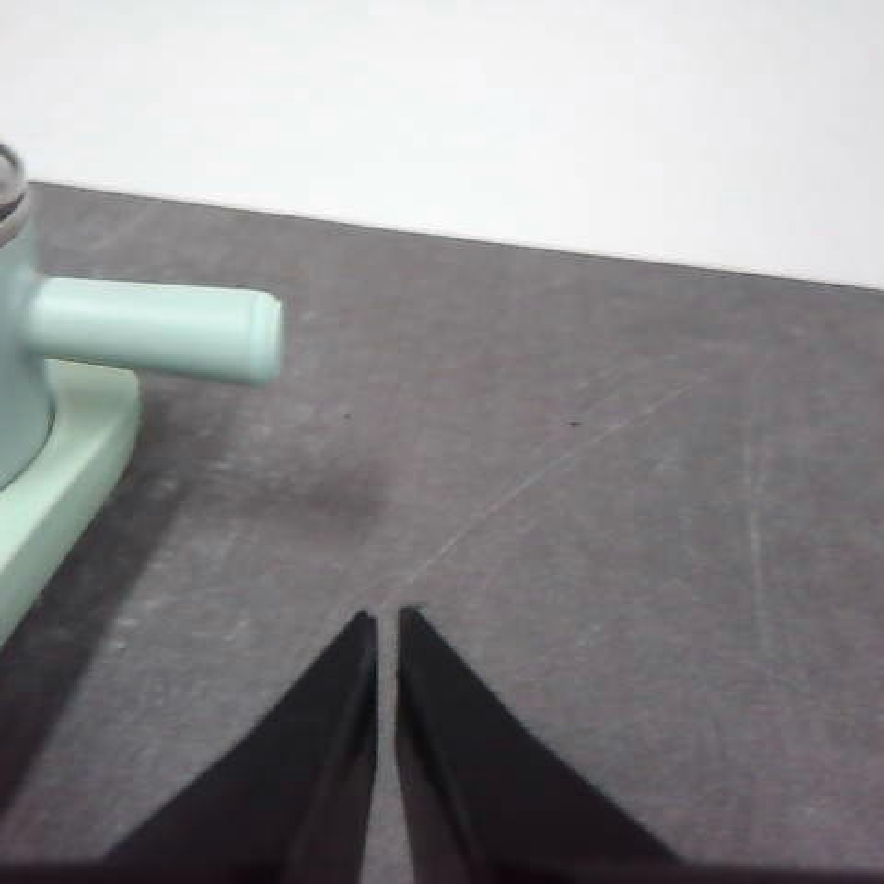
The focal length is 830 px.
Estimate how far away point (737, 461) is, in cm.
44.5
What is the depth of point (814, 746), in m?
0.29
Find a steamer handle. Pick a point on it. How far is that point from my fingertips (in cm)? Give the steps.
Where the fingertips would meet: at (389, 638), depth ≈ 12.3 cm
Steamer handle: at (157, 332), depth ≈ 26.3 cm
Ahead = object depth − fingertip depth = 26.3 − 12.3 = 14.0 cm
Right of the fingertips ≈ -7.2 cm
Down from the fingertips ≈ -6.4 cm
Total distance = √(ahead² + right² + down²) = √(14.0² + (-7.2)² + (-6.4)²) = 17.0 cm
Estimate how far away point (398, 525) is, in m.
0.37
